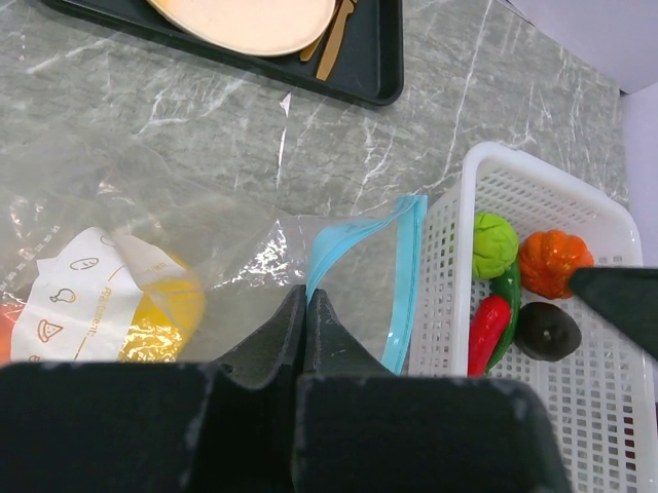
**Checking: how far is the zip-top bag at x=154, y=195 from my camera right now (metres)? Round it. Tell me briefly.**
The zip-top bag at x=154, y=195 sits 0.31 m from the camera.

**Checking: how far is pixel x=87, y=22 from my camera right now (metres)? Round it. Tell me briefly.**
Pixel x=87, y=22 sits 0.31 m from the camera.

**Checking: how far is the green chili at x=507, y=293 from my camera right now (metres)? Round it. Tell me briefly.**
The green chili at x=507, y=293 sits 0.43 m from the camera.

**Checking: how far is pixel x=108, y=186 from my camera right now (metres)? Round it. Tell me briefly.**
Pixel x=108, y=186 sits 0.29 m from the camera.

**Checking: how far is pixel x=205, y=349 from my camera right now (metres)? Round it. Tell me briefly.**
Pixel x=205, y=349 sits 0.31 m from the camera.

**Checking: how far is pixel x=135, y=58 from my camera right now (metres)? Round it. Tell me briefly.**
Pixel x=135, y=58 sits 0.32 m from the camera.

